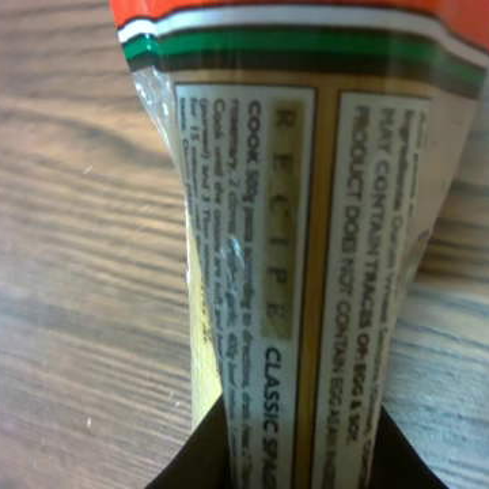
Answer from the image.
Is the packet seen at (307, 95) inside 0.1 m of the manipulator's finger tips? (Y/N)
Y

